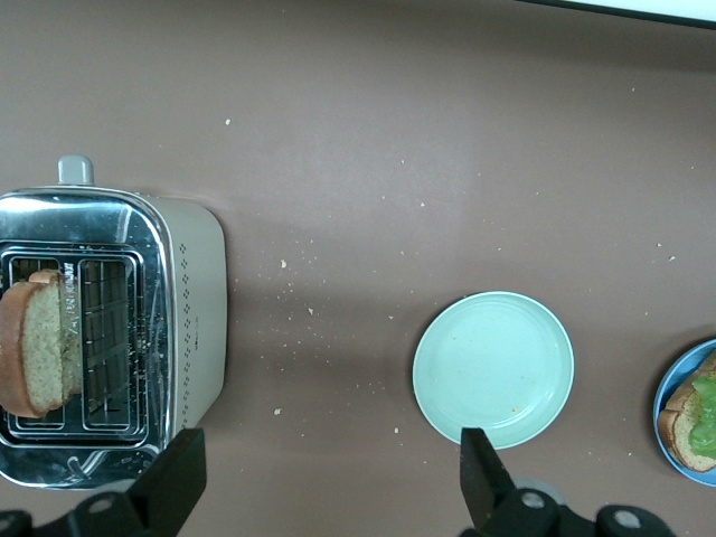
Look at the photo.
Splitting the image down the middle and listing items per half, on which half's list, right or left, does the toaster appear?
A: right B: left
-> B
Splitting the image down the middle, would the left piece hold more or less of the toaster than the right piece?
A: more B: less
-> A
